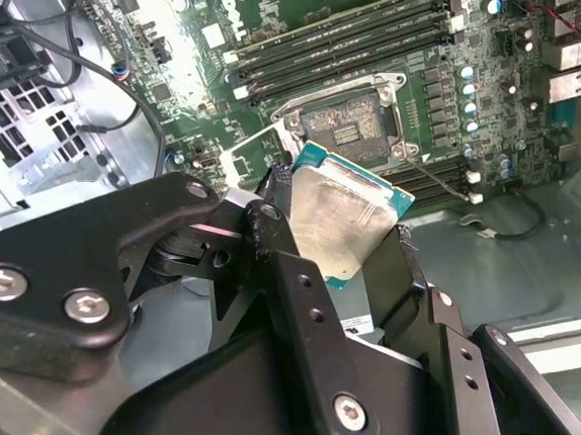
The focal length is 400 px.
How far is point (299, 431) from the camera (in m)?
0.061
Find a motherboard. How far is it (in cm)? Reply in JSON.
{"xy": [455, 95], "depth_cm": 29.1}
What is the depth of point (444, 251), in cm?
31.5
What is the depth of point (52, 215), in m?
0.073
